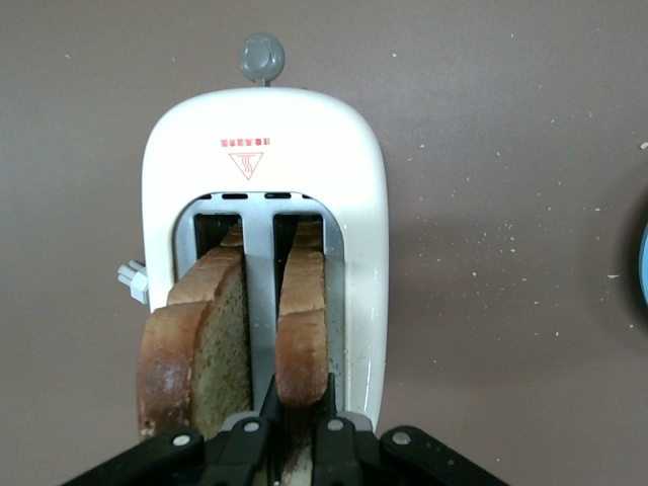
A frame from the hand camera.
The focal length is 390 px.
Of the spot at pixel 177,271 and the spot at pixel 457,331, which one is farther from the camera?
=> spot at pixel 457,331
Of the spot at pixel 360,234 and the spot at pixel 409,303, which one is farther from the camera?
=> spot at pixel 409,303
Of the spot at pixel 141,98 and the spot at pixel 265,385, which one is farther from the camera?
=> spot at pixel 141,98
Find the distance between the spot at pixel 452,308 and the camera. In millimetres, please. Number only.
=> 360
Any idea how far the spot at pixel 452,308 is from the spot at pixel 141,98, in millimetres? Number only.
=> 339
